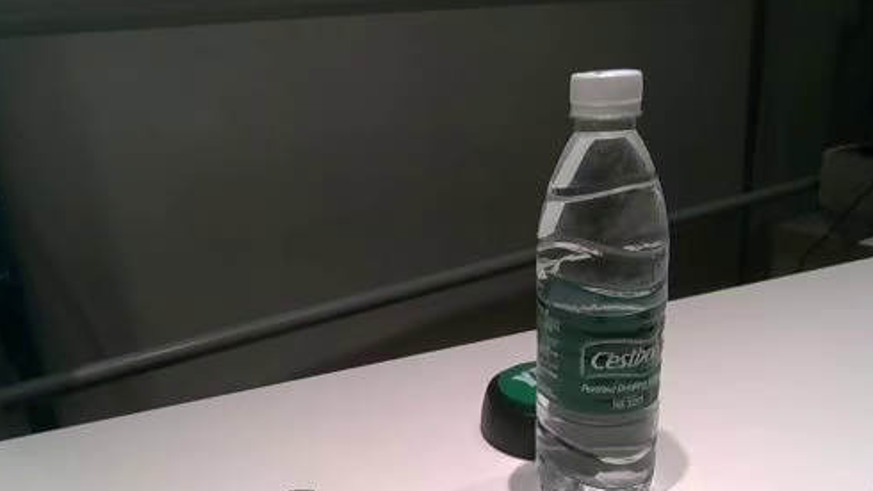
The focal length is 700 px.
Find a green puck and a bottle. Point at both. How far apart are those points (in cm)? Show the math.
Green puck: at (512, 394), depth ≈ 44.5 cm
Bottle: at (603, 233), depth ≈ 32.0 cm
Gap in the image plane ≈ 9.0 cm
Depth gap = 44.5 - 32.0 = 12.5 cm
Total distance = sqrt(gap in the image plane^2 + depth gap^2) = sqrt(9.0^2 + 12.5^2) = 15.4 cm
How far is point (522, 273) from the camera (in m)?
1.224
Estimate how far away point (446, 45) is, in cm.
100.8
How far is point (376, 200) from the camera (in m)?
1.038
